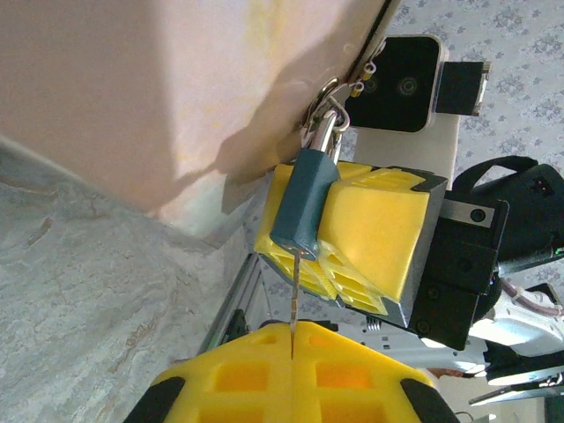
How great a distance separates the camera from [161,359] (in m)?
0.319

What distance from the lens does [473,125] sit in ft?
2.204

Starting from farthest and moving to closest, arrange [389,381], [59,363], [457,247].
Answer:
[59,363]
[457,247]
[389,381]

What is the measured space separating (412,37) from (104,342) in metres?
0.271

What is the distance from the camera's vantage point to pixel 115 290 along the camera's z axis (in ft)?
0.885

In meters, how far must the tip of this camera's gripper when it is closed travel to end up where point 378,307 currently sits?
0.041

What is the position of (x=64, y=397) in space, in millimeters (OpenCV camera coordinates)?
(-134, 112, 207)

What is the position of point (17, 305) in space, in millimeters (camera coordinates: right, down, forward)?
(-147, 51, 186)

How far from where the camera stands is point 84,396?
22.2cm

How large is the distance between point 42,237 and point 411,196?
216 millimetres

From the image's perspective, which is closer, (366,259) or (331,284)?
(366,259)

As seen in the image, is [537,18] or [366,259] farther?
[537,18]

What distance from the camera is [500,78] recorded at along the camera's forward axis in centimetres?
64.7

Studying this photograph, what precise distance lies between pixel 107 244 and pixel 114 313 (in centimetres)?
5.3

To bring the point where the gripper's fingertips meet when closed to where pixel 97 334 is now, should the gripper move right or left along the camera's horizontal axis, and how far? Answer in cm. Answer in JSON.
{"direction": "left", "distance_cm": 13.5}

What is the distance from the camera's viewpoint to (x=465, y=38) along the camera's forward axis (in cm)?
63.5

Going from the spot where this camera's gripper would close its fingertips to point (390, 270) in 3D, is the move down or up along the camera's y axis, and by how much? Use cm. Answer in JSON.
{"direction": "up", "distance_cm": 1.8}

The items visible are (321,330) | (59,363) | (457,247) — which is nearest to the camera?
(321,330)

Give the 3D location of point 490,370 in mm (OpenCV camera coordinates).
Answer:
(251, 195, 420)

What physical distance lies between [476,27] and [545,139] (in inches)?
10.05

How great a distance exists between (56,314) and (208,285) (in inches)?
10.08

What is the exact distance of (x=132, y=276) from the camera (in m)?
0.295

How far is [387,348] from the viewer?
0.436 m

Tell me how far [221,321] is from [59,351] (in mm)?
293

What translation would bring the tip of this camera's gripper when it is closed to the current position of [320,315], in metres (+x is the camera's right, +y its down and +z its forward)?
(0.077, 0.206, 0.708)

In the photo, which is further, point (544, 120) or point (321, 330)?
point (544, 120)

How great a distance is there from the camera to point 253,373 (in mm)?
71
